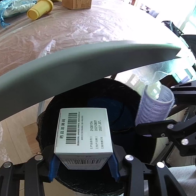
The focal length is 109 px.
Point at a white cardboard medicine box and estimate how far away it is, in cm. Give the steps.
Position in the image: (83, 132)
Endpoints: (55, 138), (111, 138)
Size in the image = 111 − 55 = 56 px
Physical size ≈ 4.4 cm
Depth = focal length × physical size ÷ size in the image = 109 × 4.4 ÷ 56 = 8.6 cm
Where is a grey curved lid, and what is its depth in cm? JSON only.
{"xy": [52, 81], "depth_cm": 7.4}
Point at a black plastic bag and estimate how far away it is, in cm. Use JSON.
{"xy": [48, 123], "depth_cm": 18.9}
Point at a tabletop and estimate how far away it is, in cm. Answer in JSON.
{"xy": [28, 42], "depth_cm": 9.3}
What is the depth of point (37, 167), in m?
0.064
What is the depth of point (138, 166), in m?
0.063
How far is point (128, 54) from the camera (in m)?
0.083
